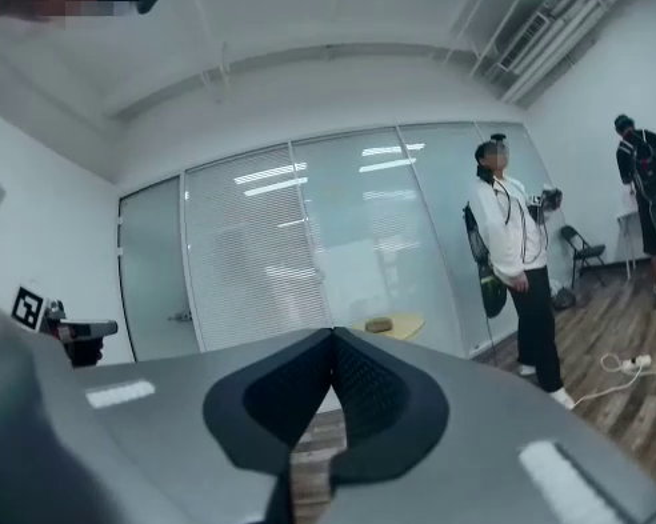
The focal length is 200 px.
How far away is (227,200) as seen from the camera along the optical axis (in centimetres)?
166.5

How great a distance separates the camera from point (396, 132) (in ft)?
5.591

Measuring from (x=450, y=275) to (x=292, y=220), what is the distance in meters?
1.454

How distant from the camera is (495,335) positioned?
1579 millimetres

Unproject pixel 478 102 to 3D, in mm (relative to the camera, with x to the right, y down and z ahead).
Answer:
(1978, -2011, 1730)

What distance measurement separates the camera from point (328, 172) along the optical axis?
1.685 metres

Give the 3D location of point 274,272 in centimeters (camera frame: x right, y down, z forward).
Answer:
(-44.0, 9.2, 162.7)

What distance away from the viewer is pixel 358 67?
5.722ft

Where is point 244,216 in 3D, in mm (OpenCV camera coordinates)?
(-733, -383, 1657)

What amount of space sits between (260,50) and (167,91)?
1.407 metres

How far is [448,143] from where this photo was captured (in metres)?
1.705

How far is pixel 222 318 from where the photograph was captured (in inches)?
63.00

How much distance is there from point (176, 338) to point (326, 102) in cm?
275.4

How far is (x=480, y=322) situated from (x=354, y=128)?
2.204 m

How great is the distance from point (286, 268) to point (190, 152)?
63.63 inches

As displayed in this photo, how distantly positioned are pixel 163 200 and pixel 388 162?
2.286 meters

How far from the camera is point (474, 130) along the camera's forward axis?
172.5 centimetres

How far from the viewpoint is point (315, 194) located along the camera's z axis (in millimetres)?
1672
